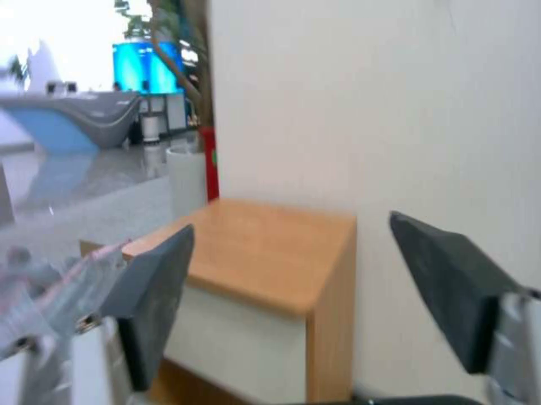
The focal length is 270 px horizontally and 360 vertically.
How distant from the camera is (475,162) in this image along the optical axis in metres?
0.590

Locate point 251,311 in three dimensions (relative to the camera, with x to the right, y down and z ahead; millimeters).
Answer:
(-30, 131, 445)

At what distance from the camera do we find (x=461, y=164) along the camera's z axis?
603 millimetres

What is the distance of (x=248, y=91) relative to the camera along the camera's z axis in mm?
781

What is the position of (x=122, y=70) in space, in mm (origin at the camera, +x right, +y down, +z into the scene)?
(-2745, -1858, 5050)

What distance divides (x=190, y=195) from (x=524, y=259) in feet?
3.761

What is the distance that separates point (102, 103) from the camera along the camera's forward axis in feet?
15.475

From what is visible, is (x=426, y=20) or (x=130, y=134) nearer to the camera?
(x=426, y=20)

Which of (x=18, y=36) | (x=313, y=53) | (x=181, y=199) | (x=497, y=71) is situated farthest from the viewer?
(x=18, y=36)

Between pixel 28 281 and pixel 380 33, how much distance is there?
3.699ft

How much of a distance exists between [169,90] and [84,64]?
4.785 feet

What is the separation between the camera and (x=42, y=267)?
1.001m

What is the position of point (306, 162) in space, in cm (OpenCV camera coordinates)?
(9.9, -8.6, 75.2)

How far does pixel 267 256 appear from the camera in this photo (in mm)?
507

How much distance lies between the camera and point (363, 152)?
0.684 meters

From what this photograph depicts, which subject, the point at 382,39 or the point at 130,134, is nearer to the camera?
the point at 382,39

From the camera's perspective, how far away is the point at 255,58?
29.64 inches

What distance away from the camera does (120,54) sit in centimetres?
500.3

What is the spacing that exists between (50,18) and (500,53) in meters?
5.956

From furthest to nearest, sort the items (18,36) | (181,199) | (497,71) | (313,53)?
1. (18,36)
2. (181,199)
3. (313,53)
4. (497,71)

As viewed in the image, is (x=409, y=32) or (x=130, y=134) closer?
(x=409, y=32)

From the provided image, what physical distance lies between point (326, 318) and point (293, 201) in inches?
14.41

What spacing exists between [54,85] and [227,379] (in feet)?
18.542
